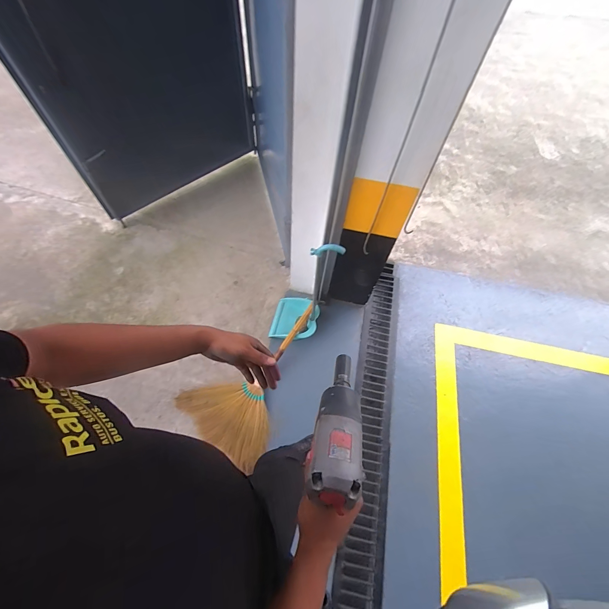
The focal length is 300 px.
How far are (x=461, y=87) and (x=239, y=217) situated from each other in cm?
159.8

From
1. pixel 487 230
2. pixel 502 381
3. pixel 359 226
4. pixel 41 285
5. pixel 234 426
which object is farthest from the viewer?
pixel 487 230

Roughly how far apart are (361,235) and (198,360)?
3.486 feet

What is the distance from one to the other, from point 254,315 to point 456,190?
1.926 meters

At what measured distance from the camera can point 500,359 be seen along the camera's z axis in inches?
65.53

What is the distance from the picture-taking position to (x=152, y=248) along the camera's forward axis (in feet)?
6.576

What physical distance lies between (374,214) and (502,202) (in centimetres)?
175.4

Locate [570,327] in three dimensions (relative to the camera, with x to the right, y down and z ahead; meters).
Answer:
(1.573, 0.133, 1.749)

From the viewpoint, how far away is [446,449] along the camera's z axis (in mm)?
1420

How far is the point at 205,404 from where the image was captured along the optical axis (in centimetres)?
143.4

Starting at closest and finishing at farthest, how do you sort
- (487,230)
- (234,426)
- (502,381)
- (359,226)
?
(359,226) < (234,426) < (502,381) < (487,230)

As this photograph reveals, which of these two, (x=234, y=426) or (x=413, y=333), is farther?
(x=413, y=333)

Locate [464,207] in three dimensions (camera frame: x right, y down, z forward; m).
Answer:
(1.235, -0.751, 2.284)

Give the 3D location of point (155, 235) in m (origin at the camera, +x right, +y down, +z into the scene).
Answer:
(-1.022, -0.473, 2.032)

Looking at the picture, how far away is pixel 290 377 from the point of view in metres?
1.554

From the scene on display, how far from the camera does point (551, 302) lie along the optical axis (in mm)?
1822

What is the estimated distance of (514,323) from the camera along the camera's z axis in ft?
5.760

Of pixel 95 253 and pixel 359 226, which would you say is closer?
pixel 359 226

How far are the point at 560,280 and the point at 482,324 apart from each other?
67.0 centimetres

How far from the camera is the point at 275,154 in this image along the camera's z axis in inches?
99.33

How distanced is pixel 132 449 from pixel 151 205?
2.229 metres

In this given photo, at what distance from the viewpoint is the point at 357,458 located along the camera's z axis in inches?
14.61

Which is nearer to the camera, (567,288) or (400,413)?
(400,413)
